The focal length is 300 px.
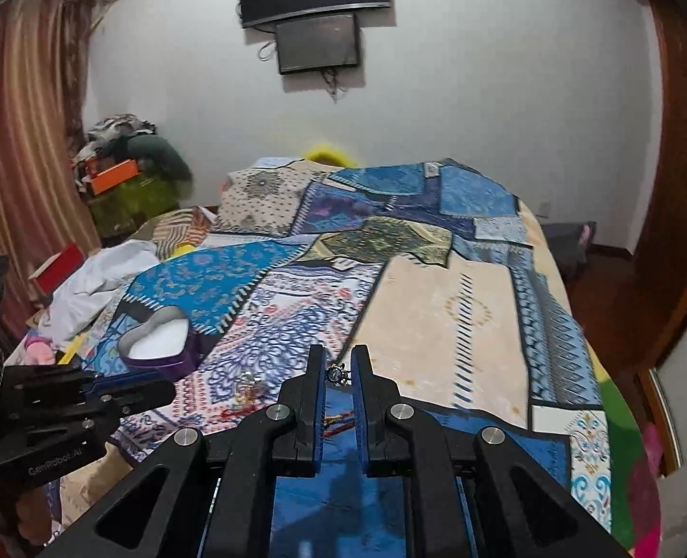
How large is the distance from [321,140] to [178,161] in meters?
0.86

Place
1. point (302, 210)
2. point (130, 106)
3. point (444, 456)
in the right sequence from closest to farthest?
point (444, 456) → point (302, 210) → point (130, 106)

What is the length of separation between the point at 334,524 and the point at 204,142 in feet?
6.04

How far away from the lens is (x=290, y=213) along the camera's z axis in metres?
0.67

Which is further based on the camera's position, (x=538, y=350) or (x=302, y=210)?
(x=302, y=210)

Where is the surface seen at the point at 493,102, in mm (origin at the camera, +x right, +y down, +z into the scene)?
(746, -867, 1125)

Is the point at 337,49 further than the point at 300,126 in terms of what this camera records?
No

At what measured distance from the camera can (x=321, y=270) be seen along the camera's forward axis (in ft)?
1.28

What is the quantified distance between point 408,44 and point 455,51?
22.9 cm

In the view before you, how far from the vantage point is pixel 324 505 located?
0.12 metres

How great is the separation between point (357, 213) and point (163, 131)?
1.58 metres

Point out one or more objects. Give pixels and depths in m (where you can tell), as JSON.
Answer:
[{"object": "small dark jewelled ring", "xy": [335, 374]}, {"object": "patchwork bedspread", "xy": [438, 310], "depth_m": 0.302}]

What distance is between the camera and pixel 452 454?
0.06 metres

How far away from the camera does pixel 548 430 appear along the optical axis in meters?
0.17

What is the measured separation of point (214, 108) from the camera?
134.5 centimetres

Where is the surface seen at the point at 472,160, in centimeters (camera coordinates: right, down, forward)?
(66.6, -60.9, 133.5)

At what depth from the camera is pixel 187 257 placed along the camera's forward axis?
1.441 feet

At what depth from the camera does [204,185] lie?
164.2 cm
